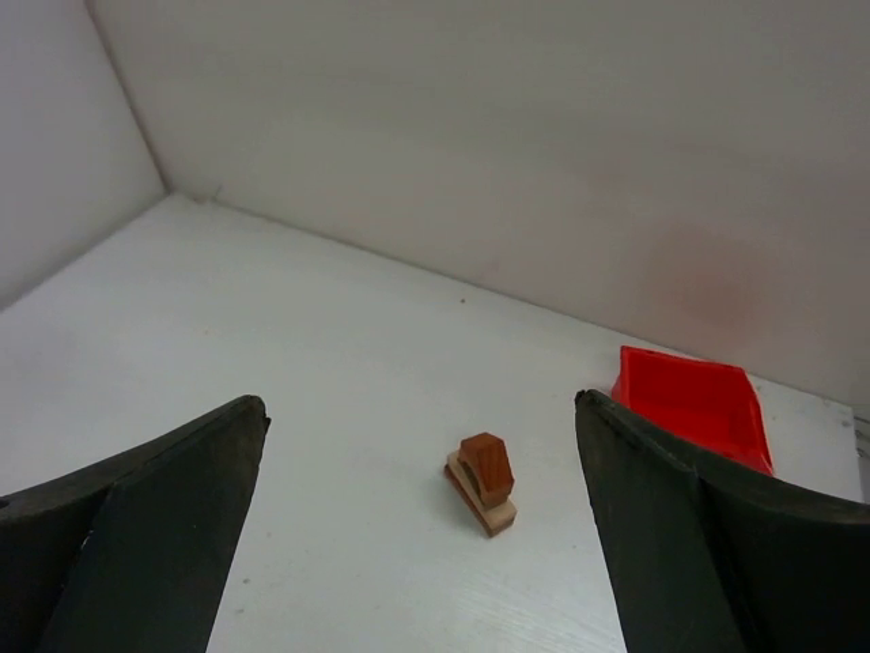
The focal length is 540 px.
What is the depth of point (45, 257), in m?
0.789
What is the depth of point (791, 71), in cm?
47.9
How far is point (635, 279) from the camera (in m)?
0.689
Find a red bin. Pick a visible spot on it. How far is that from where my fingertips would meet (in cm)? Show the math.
Where the fingertips would meet: at (418, 400), depth ≈ 14.9 cm
Red bin: at (691, 403), depth ≈ 64.1 cm
Ahead = object depth − fingertip depth = 64.1 − 14.9 = 49.2 cm
Right of the fingertips ≈ 30.9 cm
Down from the fingertips ≈ 6.8 cm
Distance = √(ahead² + right² + down²) = √(49.2² + 30.9² + 6.8²) = 58.5 cm
